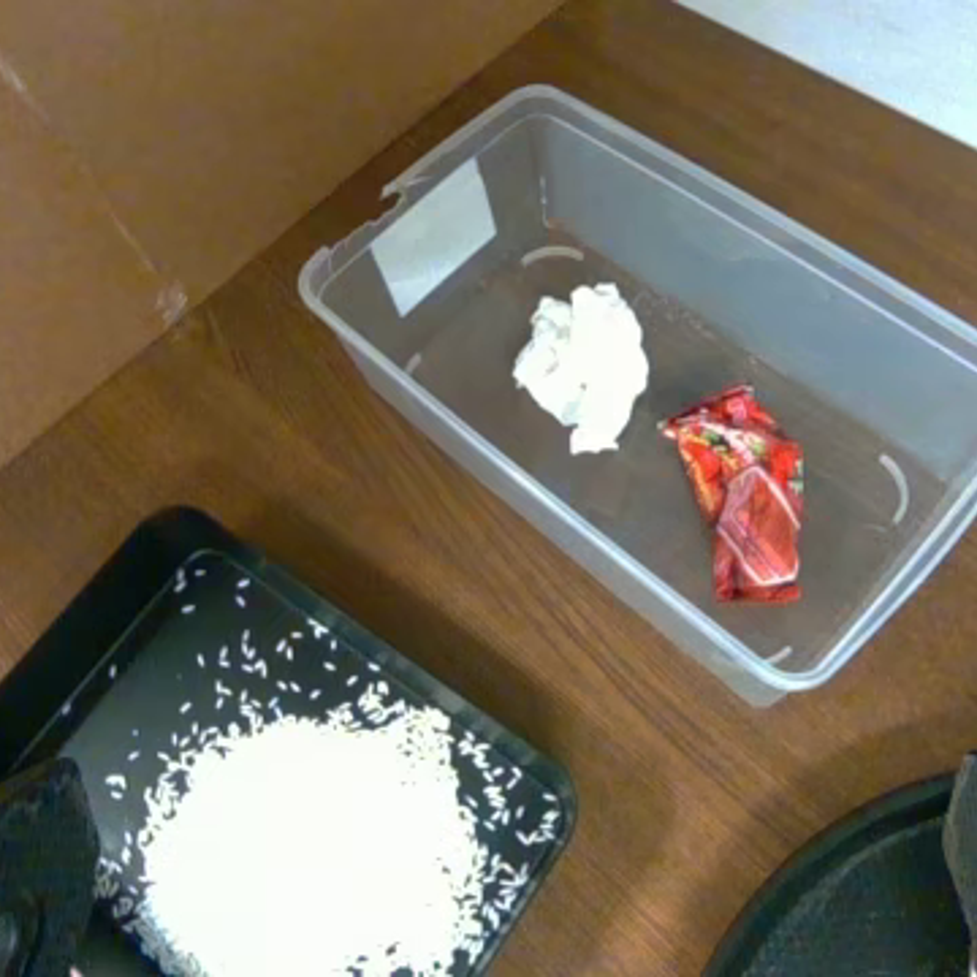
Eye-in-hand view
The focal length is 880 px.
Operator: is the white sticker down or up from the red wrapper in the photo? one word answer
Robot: up
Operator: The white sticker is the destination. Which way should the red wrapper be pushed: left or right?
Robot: left
